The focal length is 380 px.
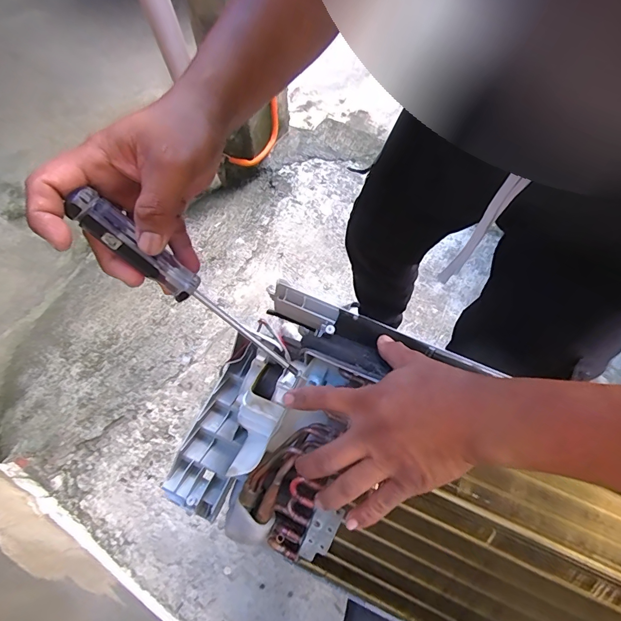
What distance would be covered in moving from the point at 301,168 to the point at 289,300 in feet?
3.811

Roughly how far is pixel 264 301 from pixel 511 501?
3.088ft

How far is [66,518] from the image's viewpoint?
2.847ft

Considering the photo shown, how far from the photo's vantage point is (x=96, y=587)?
0.704 meters

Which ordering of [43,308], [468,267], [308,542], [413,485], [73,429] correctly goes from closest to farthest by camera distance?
[413,485]
[308,542]
[73,429]
[468,267]
[43,308]

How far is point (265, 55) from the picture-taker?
1.016 ft

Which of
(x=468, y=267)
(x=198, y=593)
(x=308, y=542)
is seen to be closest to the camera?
(x=308, y=542)

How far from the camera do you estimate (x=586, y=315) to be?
431mm

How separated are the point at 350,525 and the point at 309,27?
16.58 inches

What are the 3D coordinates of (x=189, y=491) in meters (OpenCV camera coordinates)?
(-0.145, 0.217, 0.463)

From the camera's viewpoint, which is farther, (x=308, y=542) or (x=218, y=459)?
(x=218, y=459)

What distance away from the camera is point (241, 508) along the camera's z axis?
0.402 m

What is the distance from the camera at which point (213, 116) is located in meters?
0.280

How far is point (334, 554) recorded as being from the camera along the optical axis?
36.3 centimetres

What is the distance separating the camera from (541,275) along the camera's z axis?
0.493 m

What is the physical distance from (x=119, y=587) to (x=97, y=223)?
0.802 metres

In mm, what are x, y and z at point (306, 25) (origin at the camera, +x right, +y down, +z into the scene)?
(-3, -240, 322)

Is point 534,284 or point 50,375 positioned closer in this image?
point 534,284

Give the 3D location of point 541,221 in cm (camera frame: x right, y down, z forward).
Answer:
(29.9, -11.6, 50.2)

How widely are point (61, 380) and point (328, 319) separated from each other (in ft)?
3.633

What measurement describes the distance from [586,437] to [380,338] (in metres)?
0.199

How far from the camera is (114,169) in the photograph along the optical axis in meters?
0.259

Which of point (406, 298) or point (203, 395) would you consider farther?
point (203, 395)
